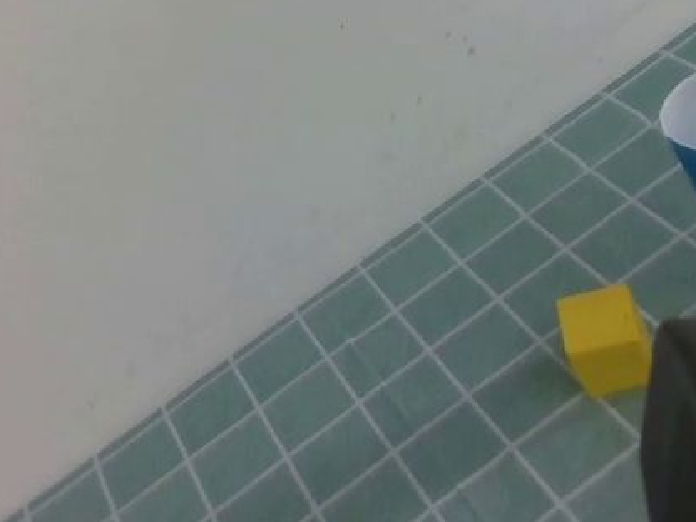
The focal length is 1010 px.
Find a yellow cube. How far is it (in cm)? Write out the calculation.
Location: (608, 342)
Edges: (594, 292), (618, 391)
Span in the image = √((618 - 594)² + (391 - 292)²) = 102 px
Physical span ≈ 5.0 cm
Depth = focal length · physical span / span in the image = 1010 · 5.0 / 102 = 49.5 cm
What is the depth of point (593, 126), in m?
0.684
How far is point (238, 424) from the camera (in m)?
0.612
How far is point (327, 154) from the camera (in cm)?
63.1
